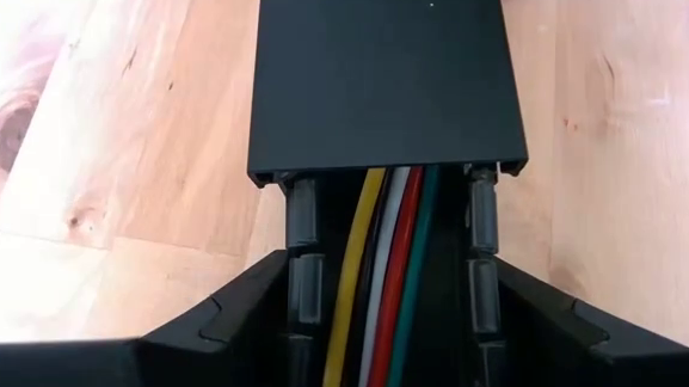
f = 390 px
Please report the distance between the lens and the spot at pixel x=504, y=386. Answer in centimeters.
About 7.6cm
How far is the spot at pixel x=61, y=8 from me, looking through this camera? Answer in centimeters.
About 15.4cm
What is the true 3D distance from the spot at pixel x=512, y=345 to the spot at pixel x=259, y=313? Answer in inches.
About 2.0in
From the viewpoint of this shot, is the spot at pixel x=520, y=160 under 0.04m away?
No
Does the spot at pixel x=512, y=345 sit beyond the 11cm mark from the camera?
No
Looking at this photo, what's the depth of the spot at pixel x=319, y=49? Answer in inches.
About 3.5in
